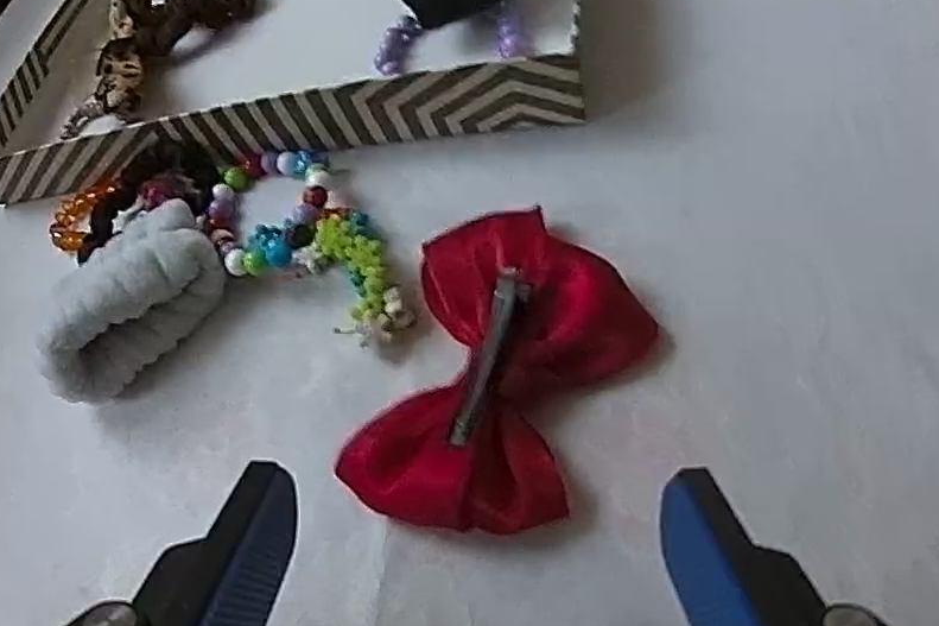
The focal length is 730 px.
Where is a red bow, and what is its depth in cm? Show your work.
Position in the image: (579, 328)
Opposite edges: (422, 524), (566, 241)
Span in the image = √((566 − 422)² + (524 − 241)²) = 318 px
Actual span ≈ 9.4 cm
Distance = focal length × actual span / span in the image = 730 × 9.4 / 318 = 21.6 cm
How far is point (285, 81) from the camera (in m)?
0.329
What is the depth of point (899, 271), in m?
0.208
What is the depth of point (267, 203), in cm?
28.9
